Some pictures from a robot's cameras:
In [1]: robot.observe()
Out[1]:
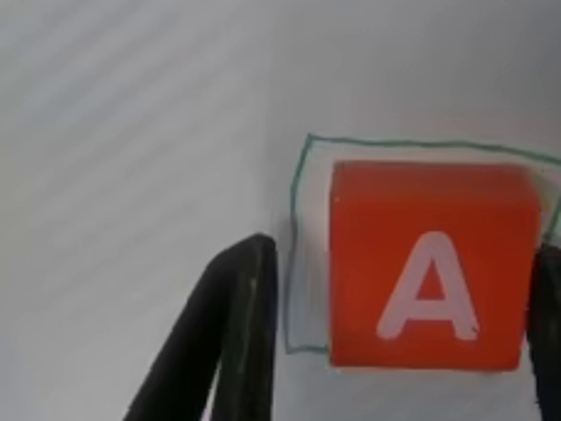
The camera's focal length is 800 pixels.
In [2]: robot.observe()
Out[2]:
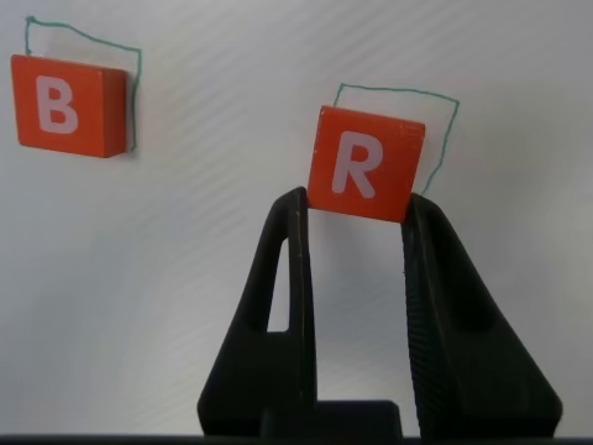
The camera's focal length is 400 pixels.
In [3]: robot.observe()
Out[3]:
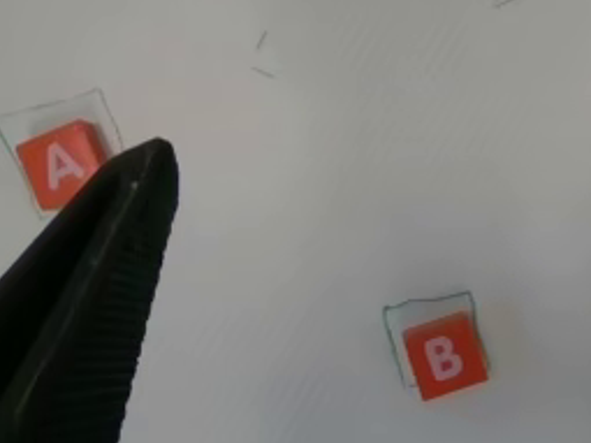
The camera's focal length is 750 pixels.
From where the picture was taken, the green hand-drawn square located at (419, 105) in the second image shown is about 5.4 inches away.
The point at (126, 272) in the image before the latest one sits 6.6 inches from the camera.
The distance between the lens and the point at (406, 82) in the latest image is 12.8 inches.
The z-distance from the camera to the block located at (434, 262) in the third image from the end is 4.4 inches.
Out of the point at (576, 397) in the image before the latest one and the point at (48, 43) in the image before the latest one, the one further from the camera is the point at (576, 397) in the image before the latest one.
